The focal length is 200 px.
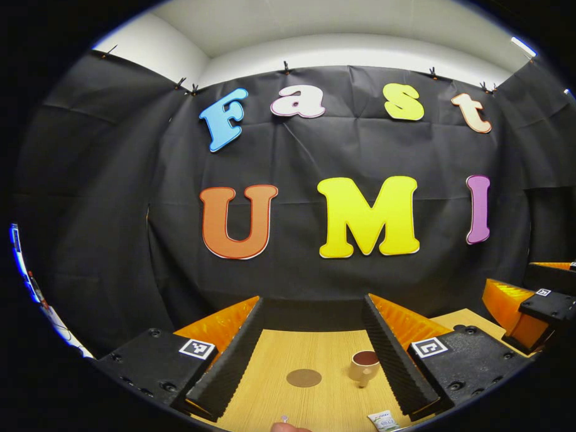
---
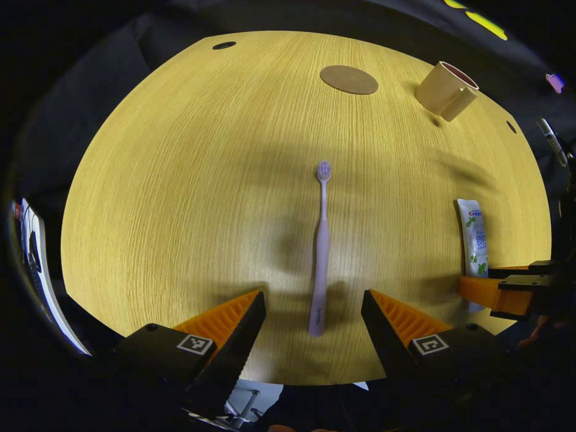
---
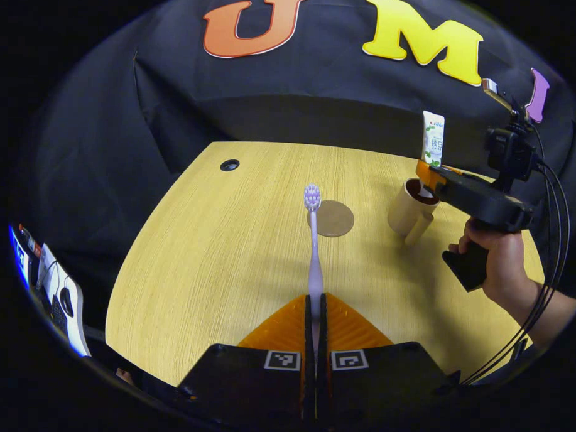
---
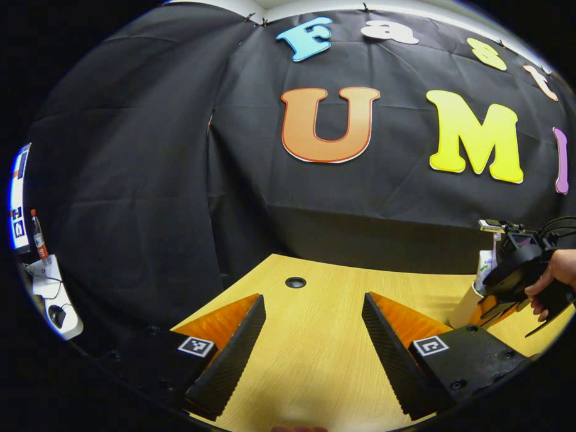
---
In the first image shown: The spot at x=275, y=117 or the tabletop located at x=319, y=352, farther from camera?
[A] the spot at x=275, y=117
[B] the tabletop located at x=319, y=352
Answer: A
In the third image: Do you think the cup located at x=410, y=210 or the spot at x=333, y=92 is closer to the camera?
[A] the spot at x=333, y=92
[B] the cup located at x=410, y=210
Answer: B
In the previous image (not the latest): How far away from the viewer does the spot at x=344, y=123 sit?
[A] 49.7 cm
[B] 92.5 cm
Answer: A
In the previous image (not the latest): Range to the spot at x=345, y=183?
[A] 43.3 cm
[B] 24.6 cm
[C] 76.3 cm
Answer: A
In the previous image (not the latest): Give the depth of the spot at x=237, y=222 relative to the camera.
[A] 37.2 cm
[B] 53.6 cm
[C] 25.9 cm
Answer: A
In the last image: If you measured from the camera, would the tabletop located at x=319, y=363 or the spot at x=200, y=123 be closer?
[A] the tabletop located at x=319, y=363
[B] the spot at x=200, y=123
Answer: A
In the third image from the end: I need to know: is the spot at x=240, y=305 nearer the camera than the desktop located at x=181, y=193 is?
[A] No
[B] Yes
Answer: B
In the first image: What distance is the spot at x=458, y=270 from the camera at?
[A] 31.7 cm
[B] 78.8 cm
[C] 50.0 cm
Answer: C
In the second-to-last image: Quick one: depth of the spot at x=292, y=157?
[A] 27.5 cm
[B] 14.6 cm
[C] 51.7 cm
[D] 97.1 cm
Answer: C
